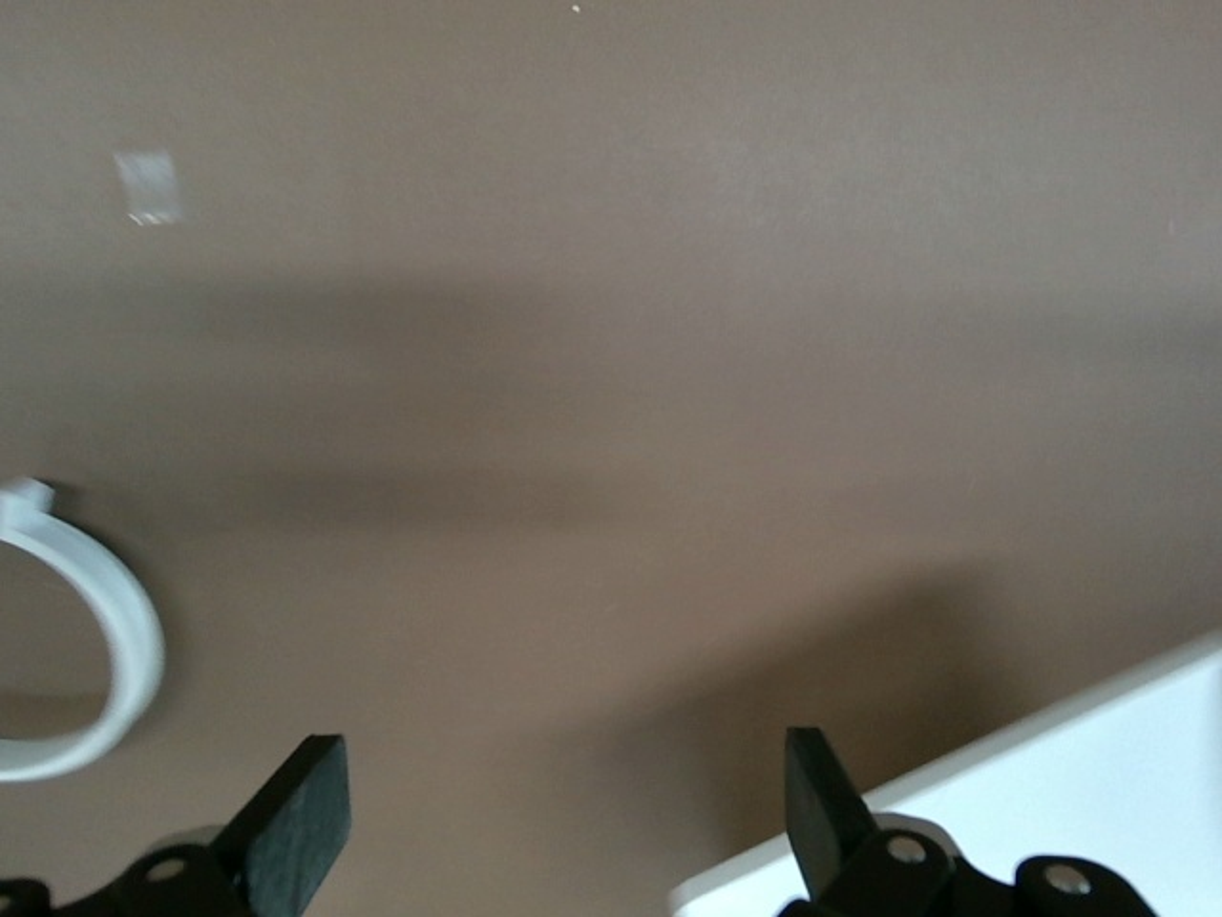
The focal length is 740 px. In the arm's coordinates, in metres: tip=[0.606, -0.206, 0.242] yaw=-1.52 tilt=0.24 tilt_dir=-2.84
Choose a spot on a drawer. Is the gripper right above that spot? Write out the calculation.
Drawer: at (1070, 784)
Going straight down, the gripper lands at: (568, 436)
Gap right in the picture ≈ 0.210 m
Gap up in the picture ≈ -0.120 m
Picture right, in the arm's axes = (cos(yaw), sin(yaw)) = (cos(-1.52), sin(-1.52)) = (0.051, -0.999)
Picture up, in the arm's axes = (-sin(yaw), cos(yaw)) = (0.999, 0.051)
Move = gap right × picture right + gap up × picture up = 0.210 × (0.051, -0.999) + (-0.120) × (0.999, 0.051) = (-0.109, -0.216) m
New position = tip + move = (0.606, -0.206) + (-0.109, -0.216) = (0.497, -0.422) m
Distance to move = √((-0.109)² + (-0.216)²) = 0.242 m
Lined up (within 0.02 m)? 0.242 ≥ 0.02, so no
